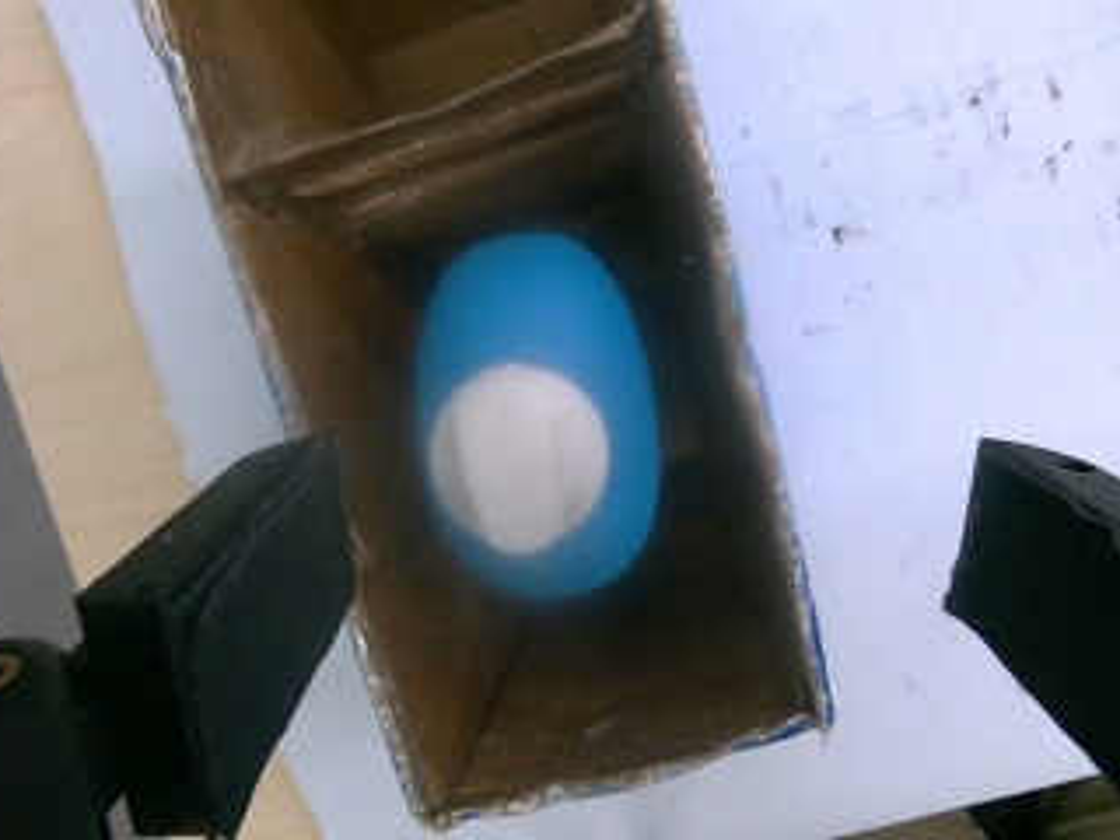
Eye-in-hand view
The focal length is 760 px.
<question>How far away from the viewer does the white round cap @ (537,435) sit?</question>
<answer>Roughly 12.9 cm.</answer>
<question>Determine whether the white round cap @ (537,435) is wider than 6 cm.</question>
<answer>No</answer>
